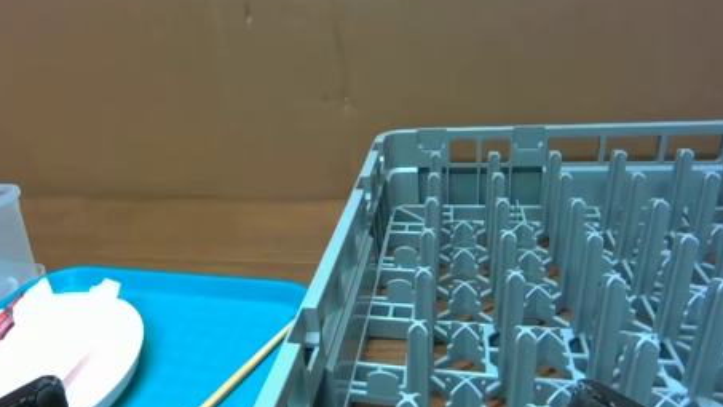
- What depth would a depth sensor at the camera report for point (3, 297)? No need to be exact.
- 18 inches
- Which is the far one, point (680, 264) or point (72, 104)?
- point (72, 104)
- Measure the straight-line distance from point (356, 281) to point (455, 216). No need to be exact.
- 8 inches
- how far is it point (680, 264) to point (72, 104)
No need to be exact.
- 27 inches
